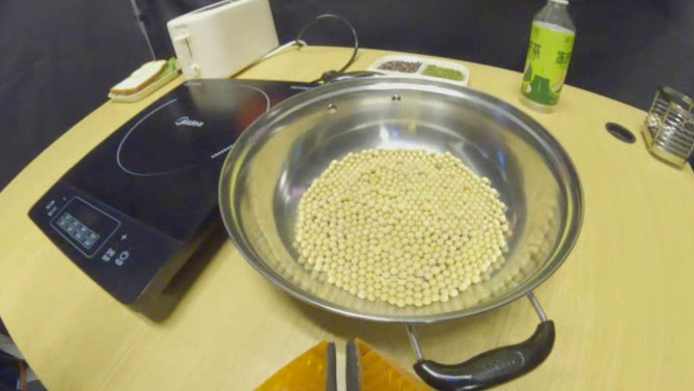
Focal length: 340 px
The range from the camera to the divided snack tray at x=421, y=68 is 52 cm.
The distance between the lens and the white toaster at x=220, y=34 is 51 cm.
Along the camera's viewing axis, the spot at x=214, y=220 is 26 cm out.
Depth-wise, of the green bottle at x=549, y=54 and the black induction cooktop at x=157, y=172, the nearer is the black induction cooktop.
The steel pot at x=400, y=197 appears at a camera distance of 30 cm.
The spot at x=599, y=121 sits 42 cm from the camera.
